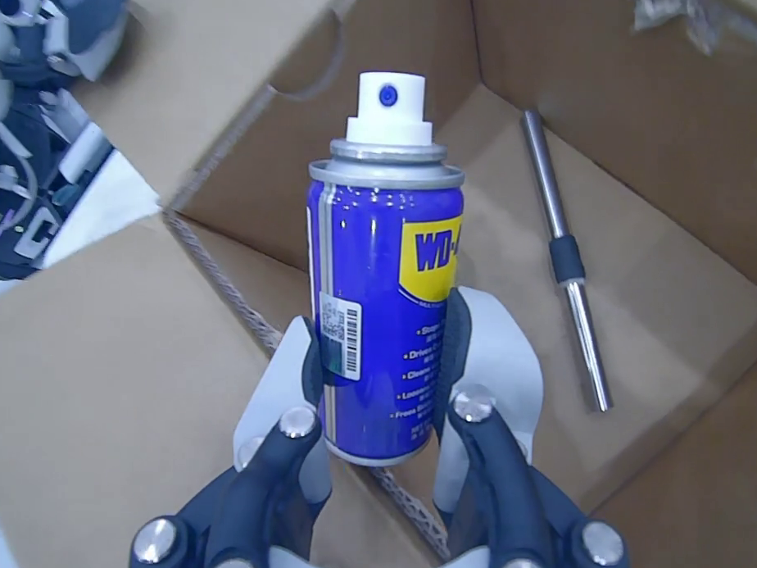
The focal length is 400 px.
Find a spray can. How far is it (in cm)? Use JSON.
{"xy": [385, 203], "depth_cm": 9.2}
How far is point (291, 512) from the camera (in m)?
0.077
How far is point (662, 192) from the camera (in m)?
0.257
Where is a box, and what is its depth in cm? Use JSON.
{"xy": [727, 80], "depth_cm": 15.5}
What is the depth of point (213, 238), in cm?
23.4
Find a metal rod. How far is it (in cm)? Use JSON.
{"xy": [567, 264], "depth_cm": 27.9}
